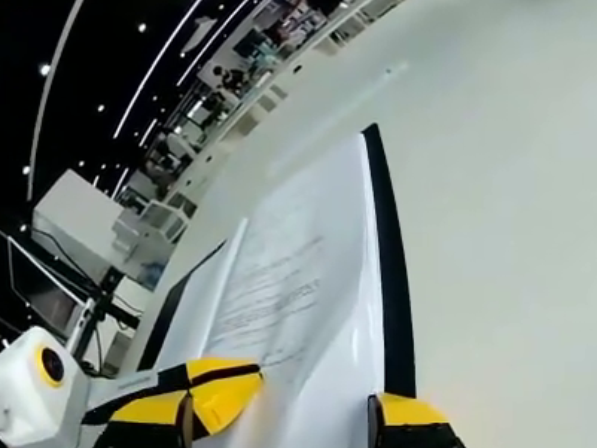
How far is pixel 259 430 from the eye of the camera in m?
0.150

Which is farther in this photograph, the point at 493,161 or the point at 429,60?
the point at 429,60

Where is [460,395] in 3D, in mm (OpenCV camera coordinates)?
(66, 65, 99)

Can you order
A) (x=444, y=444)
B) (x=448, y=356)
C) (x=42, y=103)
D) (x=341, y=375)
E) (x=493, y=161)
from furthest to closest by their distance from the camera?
(x=42, y=103) → (x=493, y=161) → (x=341, y=375) → (x=448, y=356) → (x=444, y=444)

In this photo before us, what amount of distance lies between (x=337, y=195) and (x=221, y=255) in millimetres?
224

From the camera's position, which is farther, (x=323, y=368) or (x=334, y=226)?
(x=334, y=226)

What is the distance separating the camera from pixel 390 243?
0.619 feet

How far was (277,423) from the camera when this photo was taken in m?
0.144

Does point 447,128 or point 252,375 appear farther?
point 447,128

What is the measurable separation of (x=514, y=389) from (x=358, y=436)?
67 mm

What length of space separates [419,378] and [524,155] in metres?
0.136

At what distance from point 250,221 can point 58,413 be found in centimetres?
30.8

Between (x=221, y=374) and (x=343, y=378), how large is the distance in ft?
0.299

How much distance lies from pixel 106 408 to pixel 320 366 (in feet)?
0.484

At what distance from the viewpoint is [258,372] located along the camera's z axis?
185 millimetres

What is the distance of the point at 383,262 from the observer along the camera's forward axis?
0.181m

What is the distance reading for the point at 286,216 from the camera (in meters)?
0.320

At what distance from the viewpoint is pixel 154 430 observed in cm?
7.0

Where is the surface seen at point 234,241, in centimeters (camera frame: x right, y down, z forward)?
(-8.0, 2.2, 38.9)

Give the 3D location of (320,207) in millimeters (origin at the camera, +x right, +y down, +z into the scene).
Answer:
(20, -15, 281)

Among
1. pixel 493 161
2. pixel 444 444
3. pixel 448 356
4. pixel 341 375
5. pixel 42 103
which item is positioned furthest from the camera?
pixel 42 103

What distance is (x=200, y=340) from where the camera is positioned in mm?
292

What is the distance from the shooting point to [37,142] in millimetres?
2776
